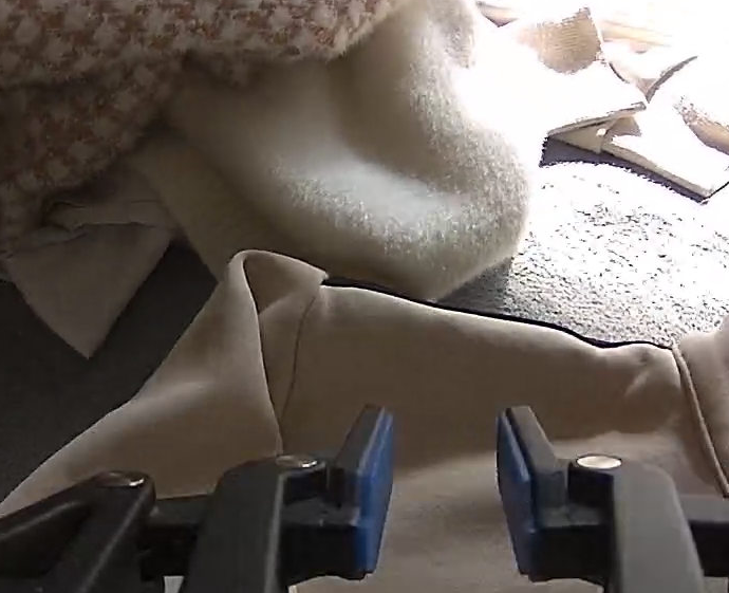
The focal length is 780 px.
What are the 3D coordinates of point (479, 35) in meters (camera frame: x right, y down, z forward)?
(0.051, -0.117, 0.337)

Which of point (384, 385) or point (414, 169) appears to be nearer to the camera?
point (384, 385)

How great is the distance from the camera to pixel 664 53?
1.162 ft

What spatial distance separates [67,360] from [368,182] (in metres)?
0.129

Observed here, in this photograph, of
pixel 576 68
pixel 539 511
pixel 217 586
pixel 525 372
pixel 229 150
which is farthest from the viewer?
pixel 576 68

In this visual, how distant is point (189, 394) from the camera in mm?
222

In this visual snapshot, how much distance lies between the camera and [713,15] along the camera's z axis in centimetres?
41.7

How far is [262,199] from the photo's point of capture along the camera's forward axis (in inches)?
10.83

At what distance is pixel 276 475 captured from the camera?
92 millimetres

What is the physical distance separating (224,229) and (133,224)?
0.130ft

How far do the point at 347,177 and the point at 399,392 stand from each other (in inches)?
3.29

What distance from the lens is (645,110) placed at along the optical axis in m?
0.336

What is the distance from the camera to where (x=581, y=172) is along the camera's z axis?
32.1 centimetres

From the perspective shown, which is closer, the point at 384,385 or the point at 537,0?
the point at 384,385

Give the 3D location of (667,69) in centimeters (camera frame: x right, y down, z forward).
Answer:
(14.4, -10.8, 34.6)

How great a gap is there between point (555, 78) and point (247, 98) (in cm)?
14.5

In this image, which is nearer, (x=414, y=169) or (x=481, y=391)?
(x=481, y=391)

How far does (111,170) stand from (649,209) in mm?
220

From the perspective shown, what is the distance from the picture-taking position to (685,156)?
0.321 meters

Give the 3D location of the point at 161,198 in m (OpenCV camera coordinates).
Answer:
(-0.078, -0.037, 0.293)

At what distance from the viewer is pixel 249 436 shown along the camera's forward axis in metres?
0.219

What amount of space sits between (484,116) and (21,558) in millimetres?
261

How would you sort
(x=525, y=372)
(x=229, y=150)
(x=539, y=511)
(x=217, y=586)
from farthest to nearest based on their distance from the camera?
(x=229, y=150), (x=525, y=372), (x=539, y=511), (x=217, y=586)
